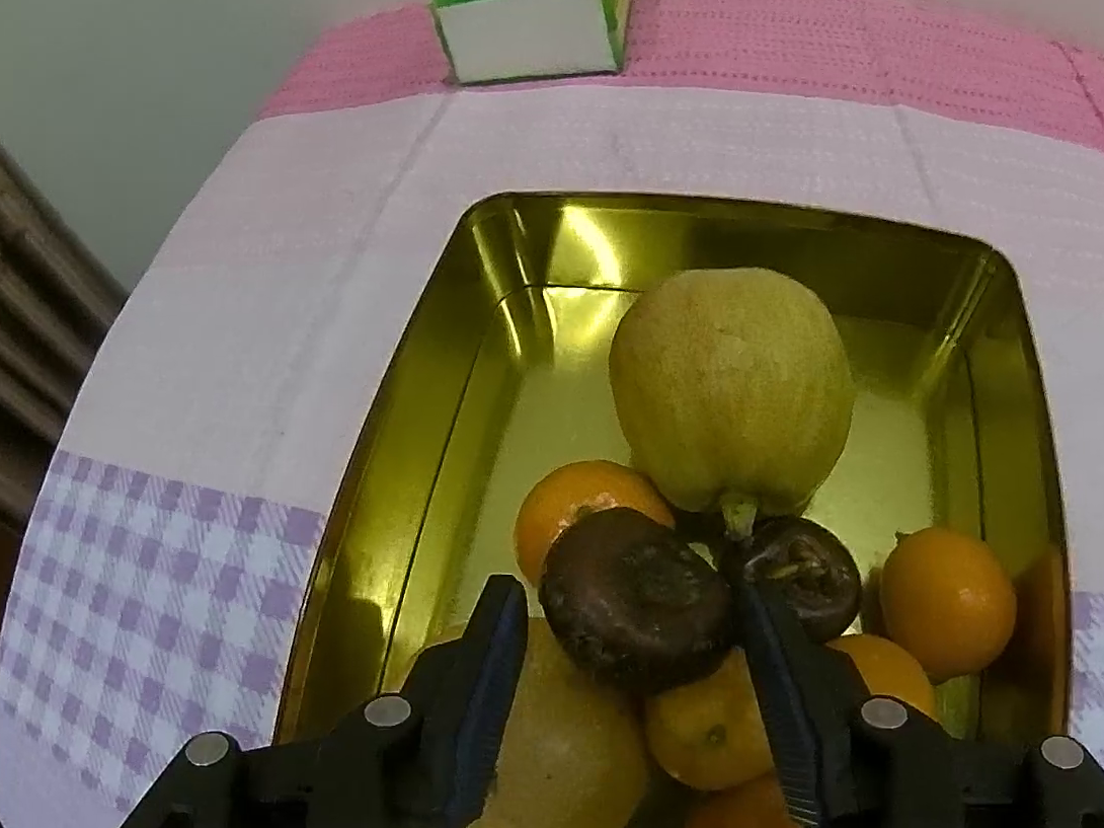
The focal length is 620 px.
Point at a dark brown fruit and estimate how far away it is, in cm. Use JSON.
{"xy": [637, 606], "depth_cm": 10.7}
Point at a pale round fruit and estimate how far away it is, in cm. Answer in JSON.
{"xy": [569, 775], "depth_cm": 10.8}
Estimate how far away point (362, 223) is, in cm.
25.4
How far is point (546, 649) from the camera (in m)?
0.122
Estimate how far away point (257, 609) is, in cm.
17.0
